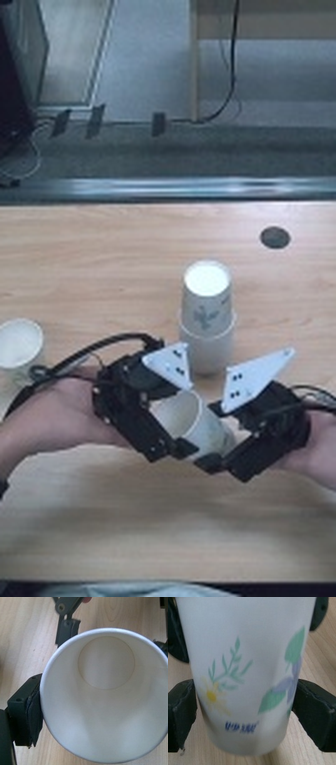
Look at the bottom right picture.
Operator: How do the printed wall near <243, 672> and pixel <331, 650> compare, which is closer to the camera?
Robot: The printed wall near <243, 672> is nearer.
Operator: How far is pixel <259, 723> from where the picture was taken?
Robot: Roughly 7.3 centimeters.
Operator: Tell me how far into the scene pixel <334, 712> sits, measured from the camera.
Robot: Somewhere near 6.9 centimeters.
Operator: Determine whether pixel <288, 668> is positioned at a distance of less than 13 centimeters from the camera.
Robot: Yes.
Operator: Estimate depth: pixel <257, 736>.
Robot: Pixel <257, 736> sits about 7.7 centimeters away.
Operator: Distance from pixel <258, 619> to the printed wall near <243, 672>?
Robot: My estimate is 1.9 centimeters.
